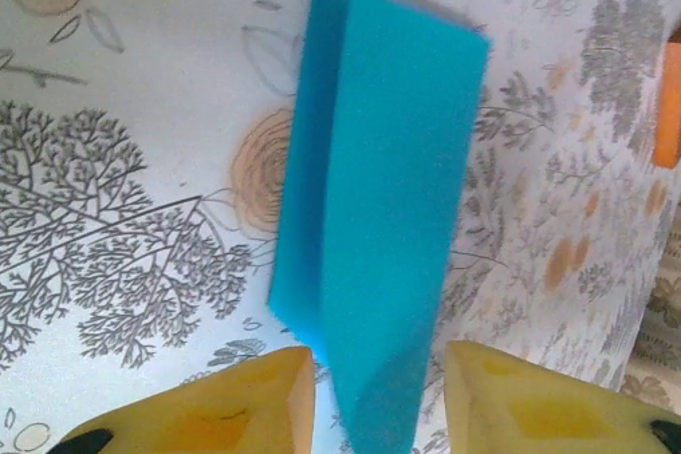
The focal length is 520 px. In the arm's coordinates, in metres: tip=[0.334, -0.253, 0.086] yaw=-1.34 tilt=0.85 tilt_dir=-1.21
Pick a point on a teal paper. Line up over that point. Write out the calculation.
Teal paper: pixel (367, 232)
Going straight down, the gripper lands at: (178, 250)
Gap right in the image ≈ 0.062 m
Gap up in the image ≈ -0.016 m (as if seen from straight overhead; perspective puts the point's pixel above the landing spot)
Image right, in the arm's axes = (cos(yaw), sin(yaw)) = (cos(-1.34), sin(-1.34)) = (0.229, -0.973)
Image up, in the arm's axes = (-sin(yaw), cos(yaw)) = (0.973, 0.229)
Move = gap right · image right + gap up · image up = 0.062 · (0.229, -0.973) + (-0.016) · (0.973, 0.229) = (-0.001, -0.064) m
Goal = tip + move = (0.334, -0.253) + (-0.001, -0.064) = (0.333, -0.317) m
Length of the move = √((-0.001)² + (-0.064)²) = 0.064 m
Lined up before moving (within 0.02 m)? 0.064 ≥ 0.02, so no
